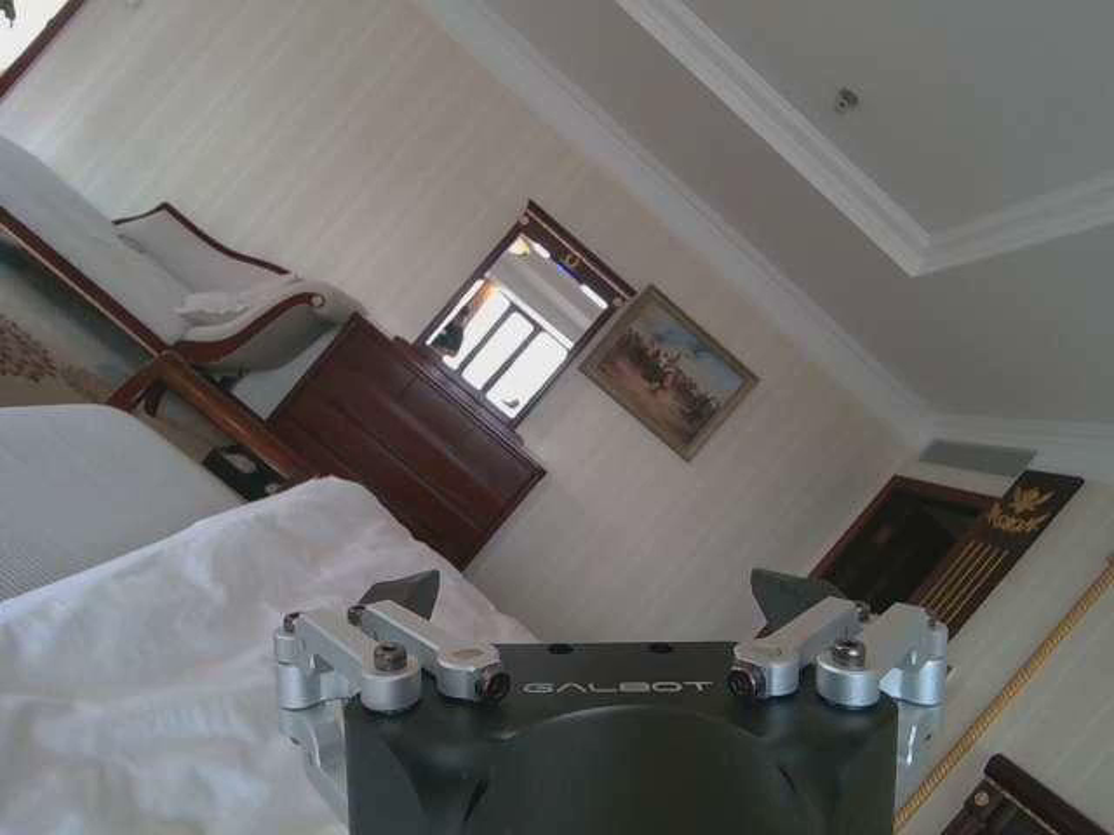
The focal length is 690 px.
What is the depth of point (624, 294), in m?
3.68
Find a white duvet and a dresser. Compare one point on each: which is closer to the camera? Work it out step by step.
White duvet: pixel (141, 722), depth ~ 60.8 cm
Dresser: pixel (373, 416), depth ~ 322.4 cm
Compare the depths: 60.8 < 322.4
Closer: white duvet
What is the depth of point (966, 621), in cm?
268.5
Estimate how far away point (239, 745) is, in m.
0.68
